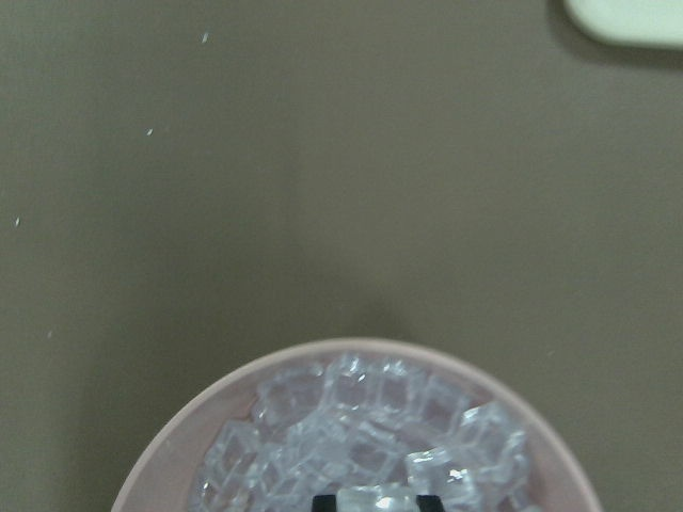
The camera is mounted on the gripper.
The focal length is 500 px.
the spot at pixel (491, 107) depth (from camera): 31.2 cm.
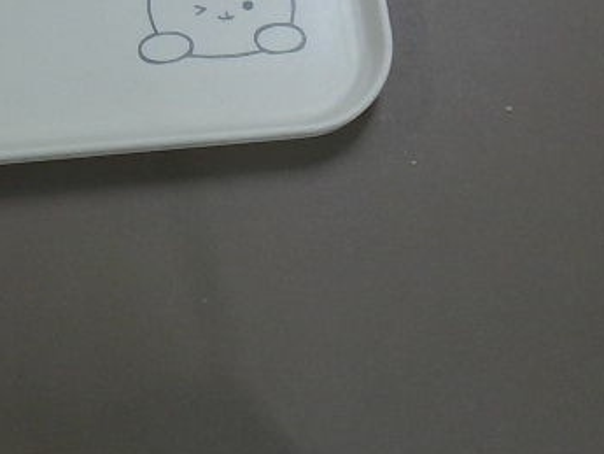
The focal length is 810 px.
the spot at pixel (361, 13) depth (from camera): 30.1 cm.
